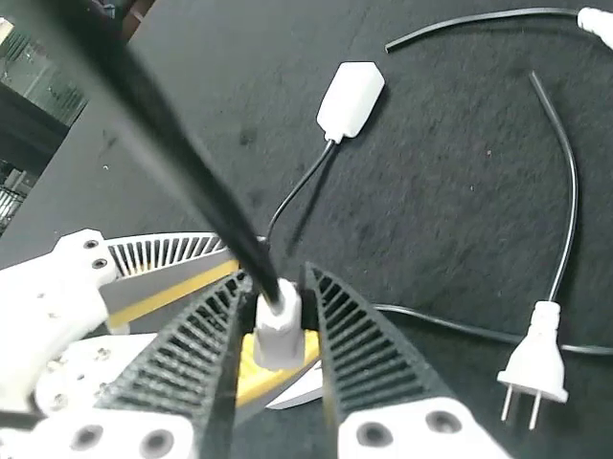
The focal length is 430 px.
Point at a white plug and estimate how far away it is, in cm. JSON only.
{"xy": [278, 330], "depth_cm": 11.5}
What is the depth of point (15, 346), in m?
0.130
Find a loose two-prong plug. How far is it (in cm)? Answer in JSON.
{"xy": [535, 362], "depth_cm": 17.4}
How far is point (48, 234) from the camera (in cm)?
49.8
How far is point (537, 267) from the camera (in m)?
0.198
